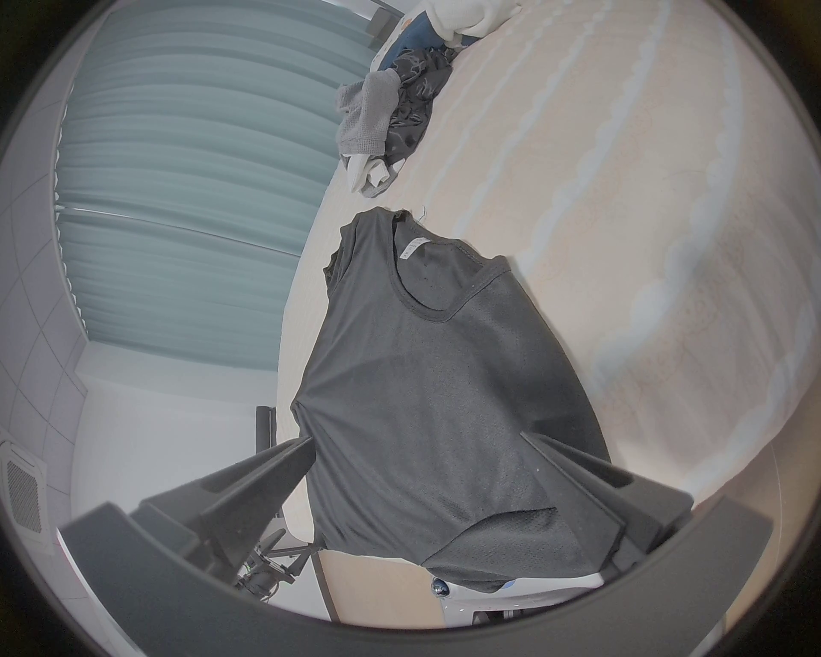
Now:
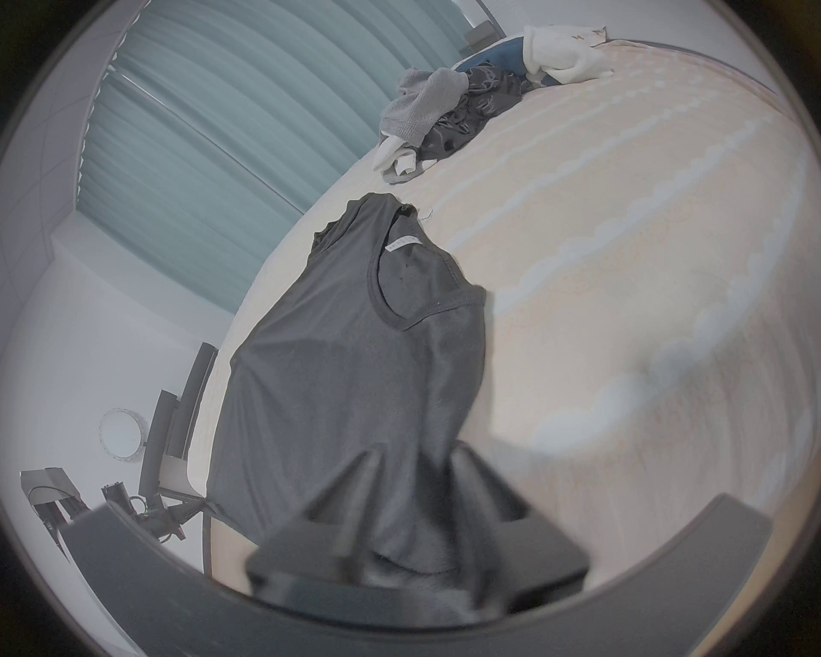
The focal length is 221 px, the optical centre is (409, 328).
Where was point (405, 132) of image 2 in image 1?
[366, 147]
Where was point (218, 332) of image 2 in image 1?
[268, 392]
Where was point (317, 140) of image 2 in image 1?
[282, 185]
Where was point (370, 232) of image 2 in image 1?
[376, 248]
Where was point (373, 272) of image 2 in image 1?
[396, 282]
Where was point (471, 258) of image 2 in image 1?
[481, 236]
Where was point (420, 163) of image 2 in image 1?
[390, 168]
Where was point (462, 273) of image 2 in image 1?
[478, 253]
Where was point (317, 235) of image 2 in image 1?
[326, 270]
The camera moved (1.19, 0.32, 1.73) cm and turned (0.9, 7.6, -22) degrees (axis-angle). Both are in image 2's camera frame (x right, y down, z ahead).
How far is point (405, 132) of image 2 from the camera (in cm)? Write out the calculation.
Same point in image 1: (366, 147)
Lens distortion: too large to triangulate
Estimated depth: about 24.8 cm
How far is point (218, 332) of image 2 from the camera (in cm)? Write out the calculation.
Same point in image 1: (268, 392)
Lens distortion: too large to triangulate
Estimated depth: about 201.0 cm
